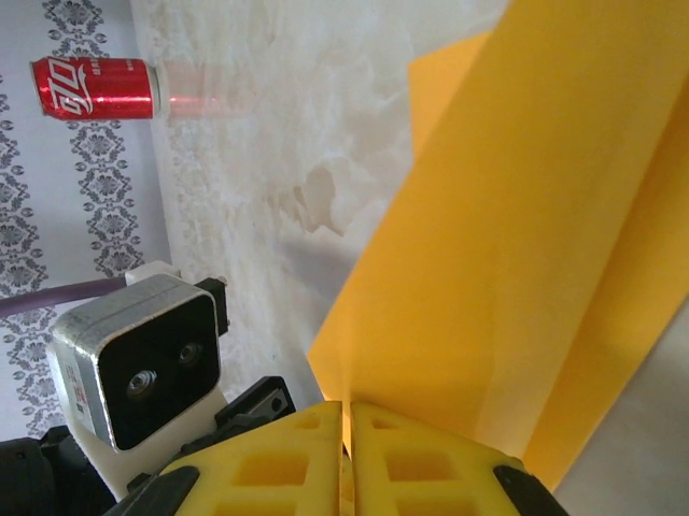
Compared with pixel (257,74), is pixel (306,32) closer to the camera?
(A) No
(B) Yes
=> (B)
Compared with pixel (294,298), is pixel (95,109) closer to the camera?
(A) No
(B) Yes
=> (A)
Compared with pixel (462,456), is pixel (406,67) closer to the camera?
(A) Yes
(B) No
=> (B)
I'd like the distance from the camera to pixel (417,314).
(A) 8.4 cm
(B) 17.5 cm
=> (A)
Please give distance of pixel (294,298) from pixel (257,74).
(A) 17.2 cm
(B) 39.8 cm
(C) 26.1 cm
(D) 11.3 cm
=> (D)
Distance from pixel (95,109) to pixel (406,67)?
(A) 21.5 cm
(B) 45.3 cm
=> (B)
